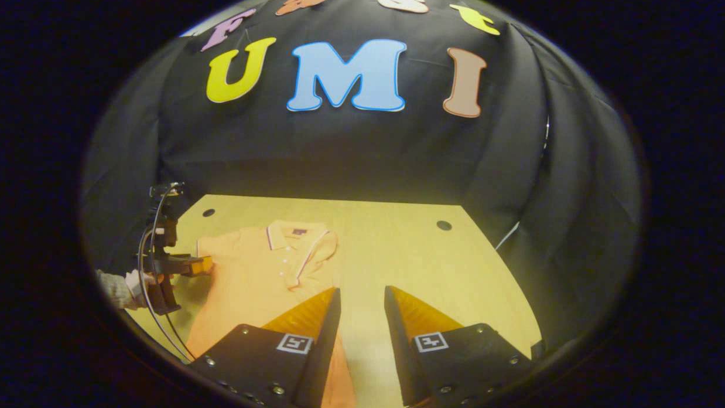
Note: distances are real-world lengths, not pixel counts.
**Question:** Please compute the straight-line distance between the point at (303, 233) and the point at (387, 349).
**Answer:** My estimate is 39.4 centimetres.

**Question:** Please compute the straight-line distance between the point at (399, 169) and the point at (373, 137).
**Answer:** My estimate is 14.9 centimetres.

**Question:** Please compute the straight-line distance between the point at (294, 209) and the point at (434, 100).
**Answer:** My estimate is 61.0 centimetres.

